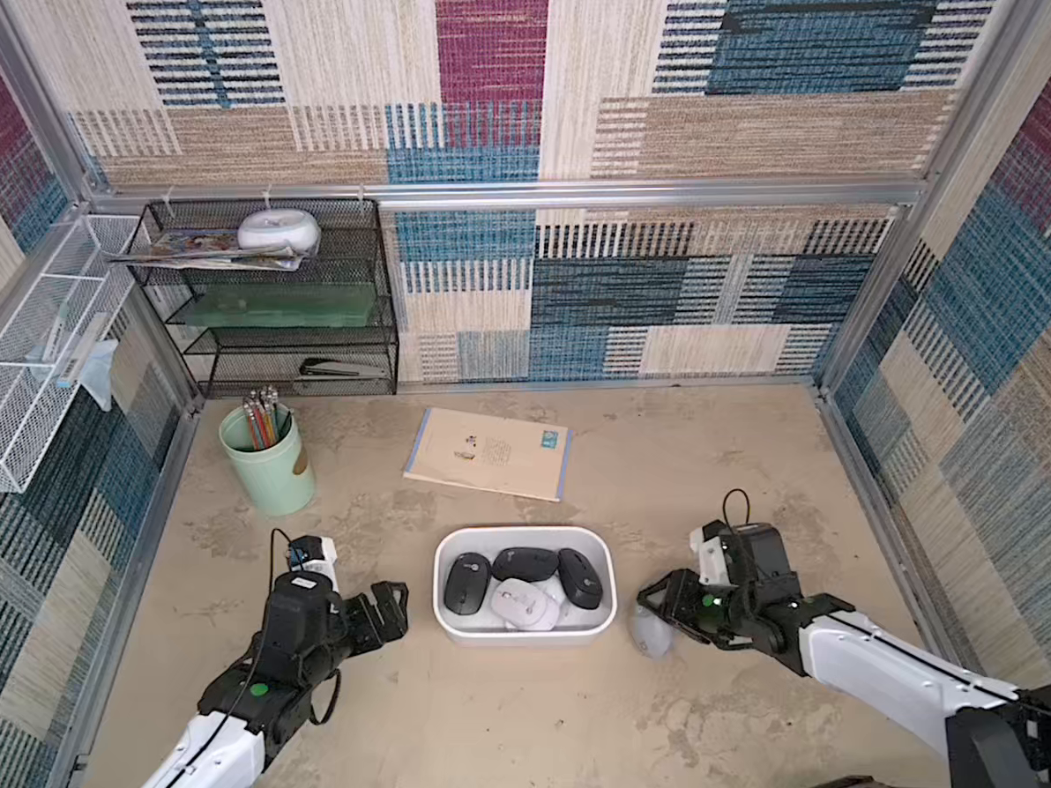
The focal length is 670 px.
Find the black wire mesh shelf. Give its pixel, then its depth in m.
(320, 328), 0.950 m
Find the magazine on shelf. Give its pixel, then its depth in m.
(206, 249), 0.934 m
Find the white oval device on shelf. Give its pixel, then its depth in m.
(298, 230), 0.894 m
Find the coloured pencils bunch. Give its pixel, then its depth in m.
(266, 420), 0.975 m
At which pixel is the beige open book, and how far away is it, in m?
(453, 448), 1.129 m
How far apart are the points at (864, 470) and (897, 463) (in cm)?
8.0
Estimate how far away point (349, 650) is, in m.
0.738
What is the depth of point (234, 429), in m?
1.005
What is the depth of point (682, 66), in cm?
84.1
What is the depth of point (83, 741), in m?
0.889
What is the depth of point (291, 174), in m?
0.943
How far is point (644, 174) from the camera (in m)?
0.959
